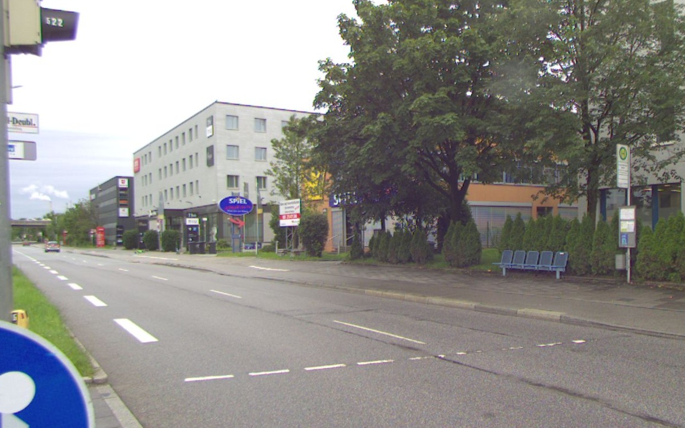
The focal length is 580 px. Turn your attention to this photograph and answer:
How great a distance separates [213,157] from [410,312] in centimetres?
5417

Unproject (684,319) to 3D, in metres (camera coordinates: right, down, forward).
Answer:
(5.78, 1.72, 9.27)

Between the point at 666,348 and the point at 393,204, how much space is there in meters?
20.1

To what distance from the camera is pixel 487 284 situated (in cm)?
1530

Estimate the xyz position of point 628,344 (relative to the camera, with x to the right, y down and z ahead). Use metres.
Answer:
(4.00, 1.76, 7.72)

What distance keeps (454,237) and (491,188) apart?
66.1 feet

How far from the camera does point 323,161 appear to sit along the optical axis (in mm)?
29273

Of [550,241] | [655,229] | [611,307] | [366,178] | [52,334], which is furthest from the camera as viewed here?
[366,178]

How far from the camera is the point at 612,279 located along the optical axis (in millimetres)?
14817

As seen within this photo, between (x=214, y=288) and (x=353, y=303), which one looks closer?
(x=353, y=303)

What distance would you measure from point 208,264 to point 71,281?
21117 mm

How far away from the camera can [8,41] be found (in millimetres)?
3723

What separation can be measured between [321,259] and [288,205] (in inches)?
307

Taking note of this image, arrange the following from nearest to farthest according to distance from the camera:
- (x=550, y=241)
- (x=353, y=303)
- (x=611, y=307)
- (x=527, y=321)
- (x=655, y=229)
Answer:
(x=527, y=321) < (x=611, y=307) < (x=353, y=303) < (x=655, y=229) < (x=550, y=241)

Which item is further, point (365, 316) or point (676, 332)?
point (365, 316)

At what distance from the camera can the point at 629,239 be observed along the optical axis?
14.7m

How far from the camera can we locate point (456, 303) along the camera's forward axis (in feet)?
42.3

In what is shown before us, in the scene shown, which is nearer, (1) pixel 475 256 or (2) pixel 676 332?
(2) pixel 676 332

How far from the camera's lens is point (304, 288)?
16864 millimetres

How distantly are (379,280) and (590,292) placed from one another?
682cm

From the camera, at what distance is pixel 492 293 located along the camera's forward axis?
1369 centimetres

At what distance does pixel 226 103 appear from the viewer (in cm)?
6420

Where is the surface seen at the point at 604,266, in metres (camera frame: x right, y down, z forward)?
(7.40, 1.41, 15.69)
